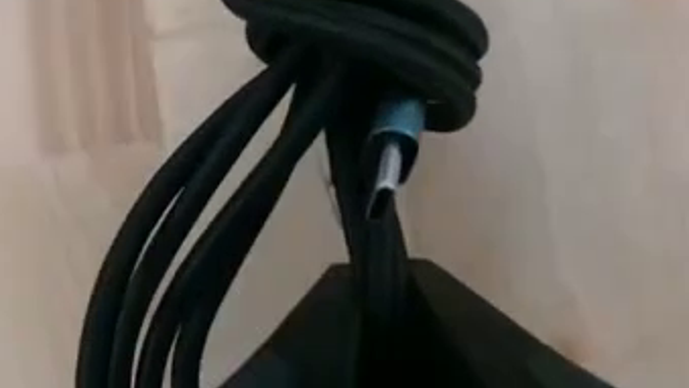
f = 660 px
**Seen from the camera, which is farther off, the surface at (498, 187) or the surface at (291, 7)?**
surface at (498, 187)

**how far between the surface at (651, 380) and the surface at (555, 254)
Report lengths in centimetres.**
2.9

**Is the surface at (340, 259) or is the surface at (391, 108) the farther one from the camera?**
surface at (340, 259)

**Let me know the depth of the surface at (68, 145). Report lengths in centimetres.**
13.8

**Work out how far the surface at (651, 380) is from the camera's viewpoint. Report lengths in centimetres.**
12.7

